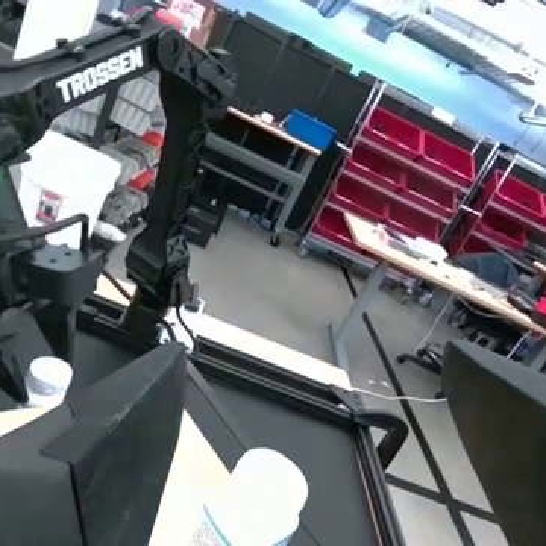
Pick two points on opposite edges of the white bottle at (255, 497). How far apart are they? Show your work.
Real span ≈ 4.6 cm
Edges: (216, 497), (307, 497)
Apparent span = 307 - 216 = 91 px
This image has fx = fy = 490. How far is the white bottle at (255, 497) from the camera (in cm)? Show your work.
Distance from the camera = focal length · real span / apparent span = 490 · 4.6 / 91 = 24.8 cm
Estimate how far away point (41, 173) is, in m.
2.215
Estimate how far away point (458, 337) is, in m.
3.879
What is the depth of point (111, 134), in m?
2.849
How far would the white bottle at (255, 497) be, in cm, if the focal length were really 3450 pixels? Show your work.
Distance from the camera = focal length · real span / apparent span = 3450 · 4.6 / 91 = 174.4 cm
